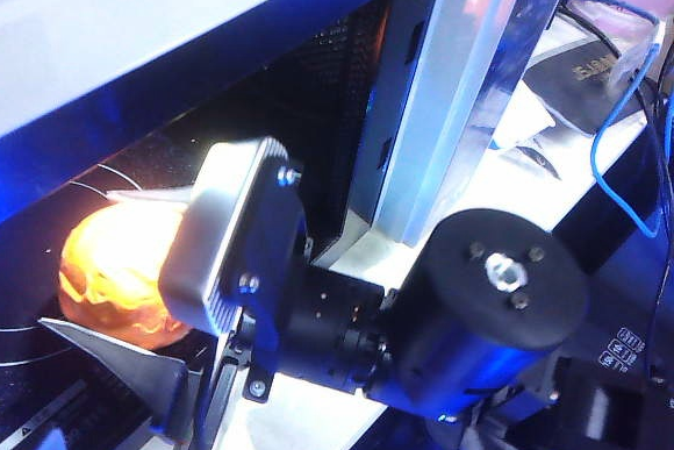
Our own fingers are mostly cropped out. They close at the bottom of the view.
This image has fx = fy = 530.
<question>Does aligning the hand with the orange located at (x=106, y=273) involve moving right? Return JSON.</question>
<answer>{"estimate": false}</answer>
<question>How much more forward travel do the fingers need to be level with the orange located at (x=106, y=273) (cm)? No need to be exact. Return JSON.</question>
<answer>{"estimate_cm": 13}</answer>
